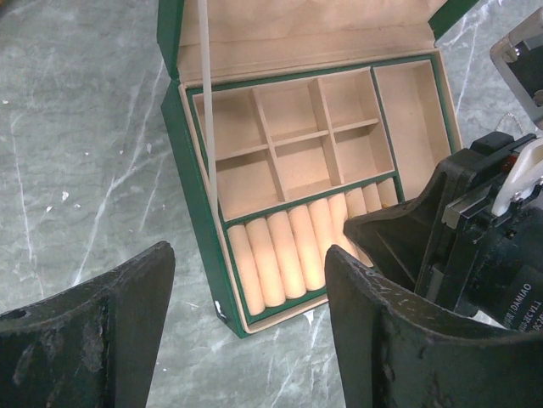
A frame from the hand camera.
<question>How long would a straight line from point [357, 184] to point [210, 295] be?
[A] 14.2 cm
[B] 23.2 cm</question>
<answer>A</answer>
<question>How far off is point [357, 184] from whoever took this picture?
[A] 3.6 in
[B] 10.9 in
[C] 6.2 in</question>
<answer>B</answer>
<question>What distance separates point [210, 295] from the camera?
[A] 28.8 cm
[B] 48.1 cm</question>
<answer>A</answer>
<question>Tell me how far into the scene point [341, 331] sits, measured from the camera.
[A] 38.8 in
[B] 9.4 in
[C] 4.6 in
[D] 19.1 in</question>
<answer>C</answer>
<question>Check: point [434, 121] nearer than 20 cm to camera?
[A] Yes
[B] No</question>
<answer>B</answer>
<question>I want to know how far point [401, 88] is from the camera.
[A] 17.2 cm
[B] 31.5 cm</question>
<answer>B</answer>
